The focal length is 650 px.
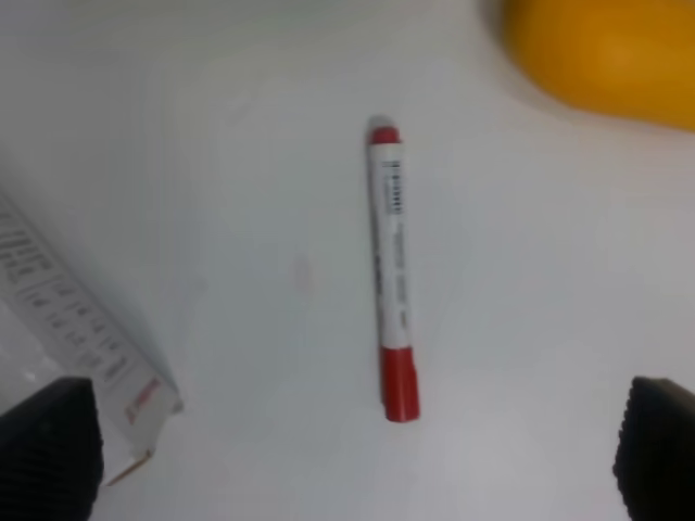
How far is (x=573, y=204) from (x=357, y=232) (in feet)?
0.341

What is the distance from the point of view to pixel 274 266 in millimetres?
319

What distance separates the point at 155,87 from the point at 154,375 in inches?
5.38

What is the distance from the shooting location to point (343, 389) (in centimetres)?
32.7

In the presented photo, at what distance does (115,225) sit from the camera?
1.040 feet

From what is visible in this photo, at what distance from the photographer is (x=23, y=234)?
30.2 centimetres

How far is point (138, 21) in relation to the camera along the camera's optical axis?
30.4cm

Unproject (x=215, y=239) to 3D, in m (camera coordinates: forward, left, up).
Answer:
(0.318, 0.063, 0.012)

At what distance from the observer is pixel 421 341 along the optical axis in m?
0.324

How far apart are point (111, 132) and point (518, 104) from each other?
0.629ft

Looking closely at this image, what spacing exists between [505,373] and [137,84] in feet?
0.738

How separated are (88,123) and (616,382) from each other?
0.283 m

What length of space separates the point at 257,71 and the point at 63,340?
0.484ft

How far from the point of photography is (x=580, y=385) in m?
0.326

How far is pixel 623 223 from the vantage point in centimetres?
31.5

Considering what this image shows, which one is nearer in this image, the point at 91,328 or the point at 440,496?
the point at 91,328

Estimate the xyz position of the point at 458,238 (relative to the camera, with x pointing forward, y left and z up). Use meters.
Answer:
(0.317, -0.055, 0.013)

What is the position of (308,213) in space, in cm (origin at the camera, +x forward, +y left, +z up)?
(31.6, 1.7, 2.5)

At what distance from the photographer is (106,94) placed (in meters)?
0.308
